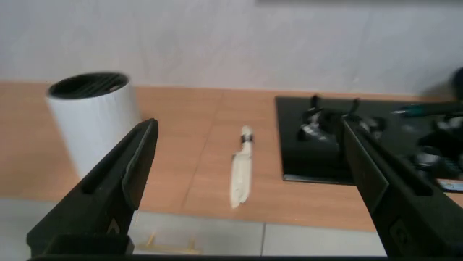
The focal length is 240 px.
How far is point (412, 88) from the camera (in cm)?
87.3
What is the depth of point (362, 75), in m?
0.862
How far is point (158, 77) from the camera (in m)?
0.961
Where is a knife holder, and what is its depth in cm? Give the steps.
Location: (94, 119)
Endpoints: (62, 133), (135, 102)
Size in pixels = √((135 − 62)² + (133 − 102)²) = 79 px
Real size ≈ 14.1 cm
Depth = focal length × real size ÷ size in pixels = 240 × 14.1 ÷ 79 = 42.8 cm
